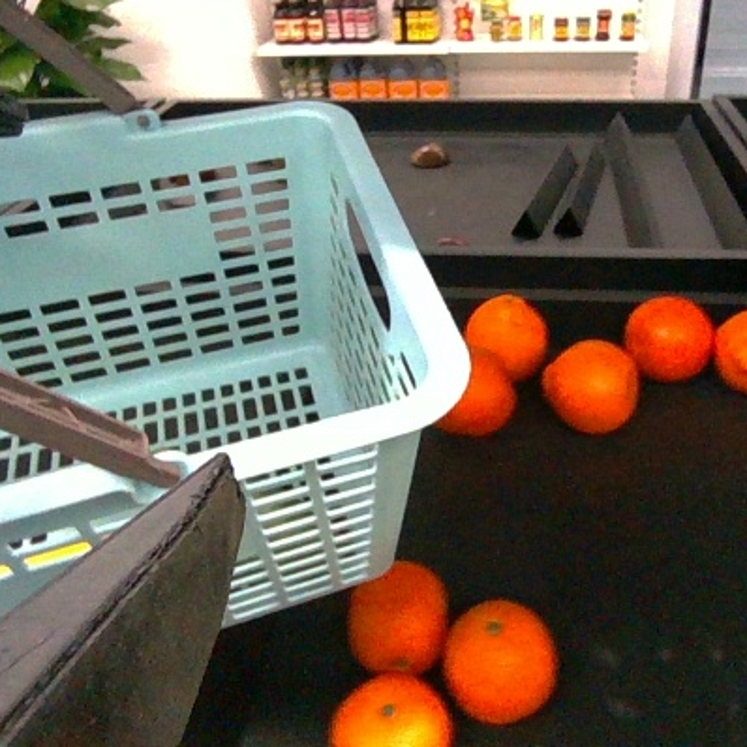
axial distance tip to the basket located at column 415, row 318: 22.2 cm
the basket located at column 415, row 318 horizontal side vs hand: left
